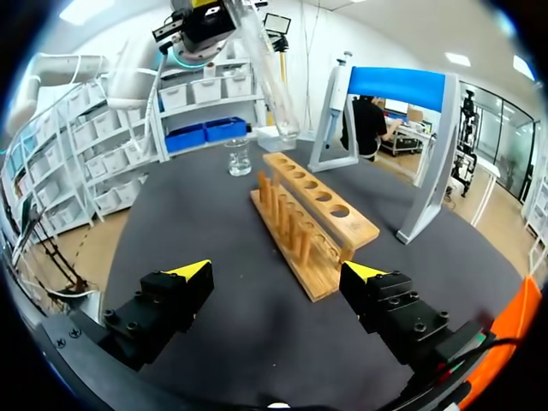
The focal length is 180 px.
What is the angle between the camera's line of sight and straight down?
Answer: Around 54°
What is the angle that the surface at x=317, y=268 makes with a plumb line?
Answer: Around 89°
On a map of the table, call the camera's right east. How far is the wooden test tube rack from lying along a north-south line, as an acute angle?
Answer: Around 19°
